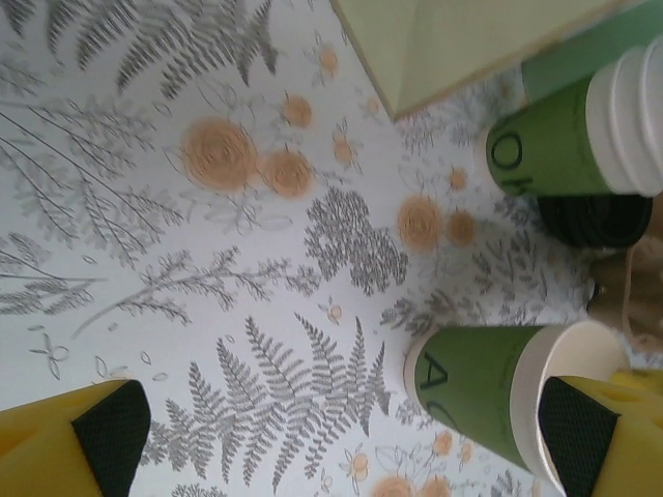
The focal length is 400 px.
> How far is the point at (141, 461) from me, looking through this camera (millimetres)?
Around 198 millimetres.
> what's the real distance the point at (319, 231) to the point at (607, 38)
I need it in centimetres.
Around 26.4 centimetres.
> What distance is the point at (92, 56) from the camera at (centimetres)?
Around 19.4 centimetres.
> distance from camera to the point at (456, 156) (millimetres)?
Around 315 millimetres.
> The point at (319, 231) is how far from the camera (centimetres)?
Around 25.2 centimetres.
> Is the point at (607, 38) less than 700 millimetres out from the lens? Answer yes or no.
Yes.
